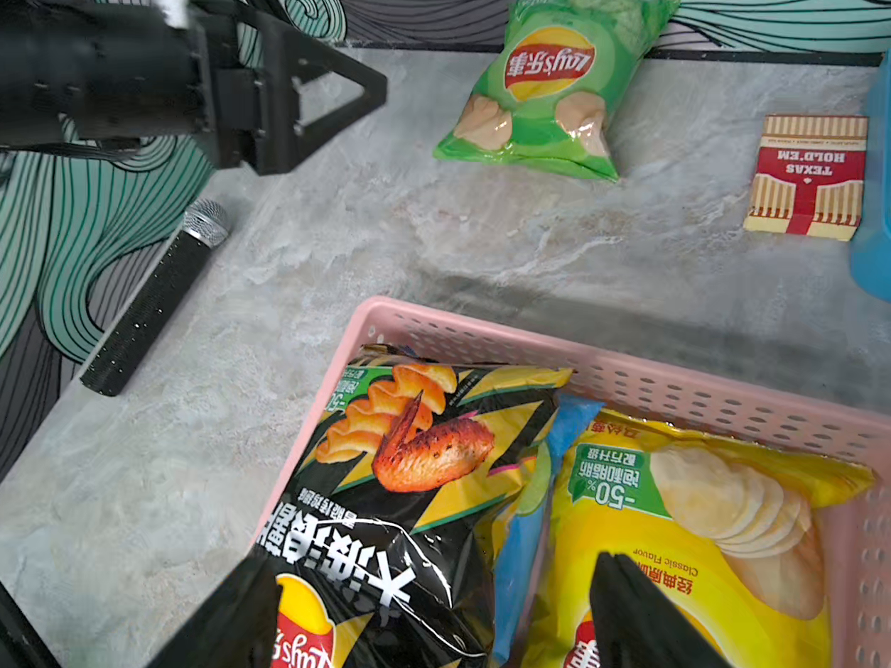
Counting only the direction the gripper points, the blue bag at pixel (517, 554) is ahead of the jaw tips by five inches.
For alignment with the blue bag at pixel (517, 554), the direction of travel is right.
